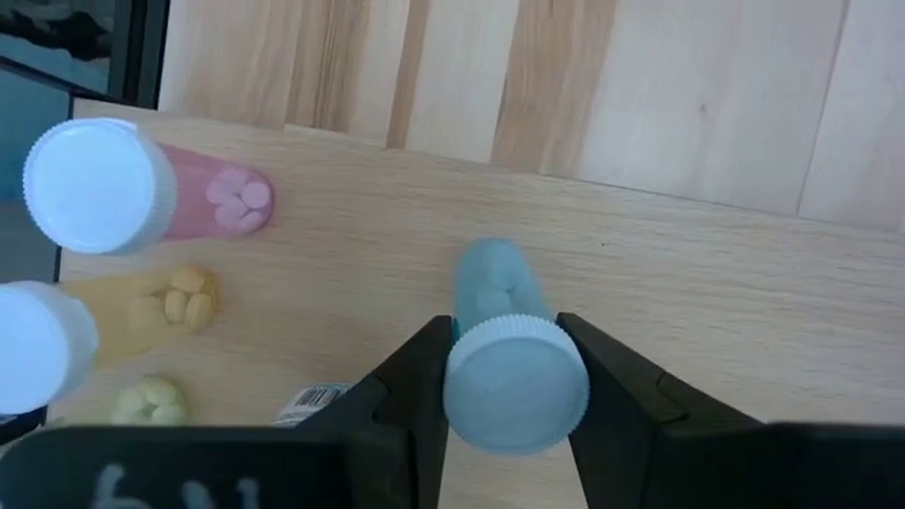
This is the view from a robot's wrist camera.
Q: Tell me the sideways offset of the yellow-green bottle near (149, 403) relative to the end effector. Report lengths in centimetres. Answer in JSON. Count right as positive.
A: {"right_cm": -11.0}
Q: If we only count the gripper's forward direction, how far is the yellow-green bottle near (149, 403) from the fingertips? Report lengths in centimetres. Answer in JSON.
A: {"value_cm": 2.5}
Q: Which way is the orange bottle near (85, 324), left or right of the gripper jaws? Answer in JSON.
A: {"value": "left"}
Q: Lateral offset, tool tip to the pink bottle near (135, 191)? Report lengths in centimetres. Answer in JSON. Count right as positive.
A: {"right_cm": -7.3}
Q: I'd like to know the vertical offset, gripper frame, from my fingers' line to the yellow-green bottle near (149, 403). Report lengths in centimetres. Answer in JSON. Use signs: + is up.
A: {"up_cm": -3.9}
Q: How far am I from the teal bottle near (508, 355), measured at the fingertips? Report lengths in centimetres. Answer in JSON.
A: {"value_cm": 2.9}
